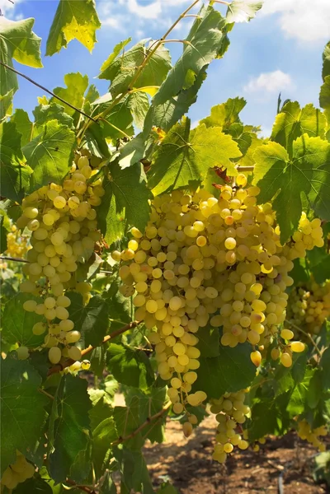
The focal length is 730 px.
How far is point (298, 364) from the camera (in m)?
1.446
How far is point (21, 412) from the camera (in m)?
0.986
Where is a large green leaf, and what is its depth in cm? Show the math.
Position in the image: (68, 426)
Opposite edges: (60, 481), (75, 377)
Span in the image = √((75 − 60)² + (481 − 377)²) = 105 px
Real span ≈ 15.0 cm
Depth = focal length × real span ÷ span in the image = 730 × 15.0 ÷ 105 = 104.3 cm
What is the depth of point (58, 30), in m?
1.180
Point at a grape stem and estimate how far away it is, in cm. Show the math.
Position in the image: (91, 347)
Opposite edges: (48, 374), (139, 321)
Span in the image = √((139 − 48)² + (374 − 321)²) = 105 px
Real span ≈ 15.5 cm
Depth = focal length × real span ÷ span in the image = 730 × 15.5 ÷ 105 = 107.8 cm
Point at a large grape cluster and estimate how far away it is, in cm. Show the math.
Position in the image: (209, 277)
Opposite edges: (162, 376), (253, 188)
Span in the image = √((253 − 162)² + (376 − 188)²) = 209 px
Real span ≈ 28.7 cm
Depth = focal length × real span ÷ span in the image = 730 × 28.7 ÷ 209 = 100.2 cm
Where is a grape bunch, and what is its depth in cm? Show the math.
Position in the image: (58, 254)
Opposite edges: (50, 361), (78, 157)
Span in the image = √((78 − 50)² + (361 − 157)²) = 206 px
Real span ≈ 28.4 cm
Depth = focal length × real span ÷ span in the image = 730 × 28.4 ÷ 206 = 100.6 cm
